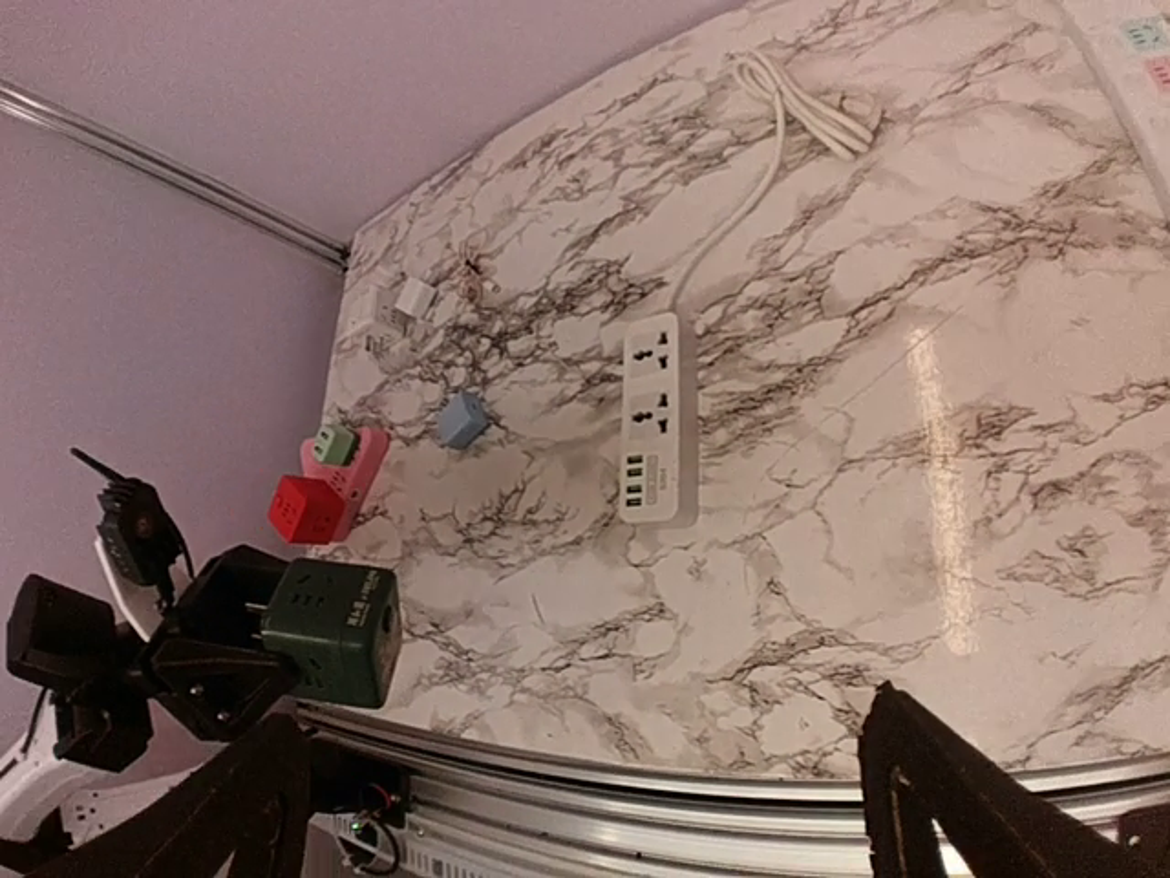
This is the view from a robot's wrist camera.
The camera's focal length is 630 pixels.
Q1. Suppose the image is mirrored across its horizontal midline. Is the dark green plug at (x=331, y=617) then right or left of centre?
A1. Left

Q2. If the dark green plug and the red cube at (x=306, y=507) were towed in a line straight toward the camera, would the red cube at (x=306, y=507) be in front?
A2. No

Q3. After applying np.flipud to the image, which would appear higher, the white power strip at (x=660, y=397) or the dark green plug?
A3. The dark green plug

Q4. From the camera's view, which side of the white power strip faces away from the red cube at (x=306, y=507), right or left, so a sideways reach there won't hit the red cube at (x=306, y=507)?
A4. Right

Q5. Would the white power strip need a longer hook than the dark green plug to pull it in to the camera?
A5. Yes

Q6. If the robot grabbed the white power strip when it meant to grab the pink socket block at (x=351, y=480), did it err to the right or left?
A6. Right

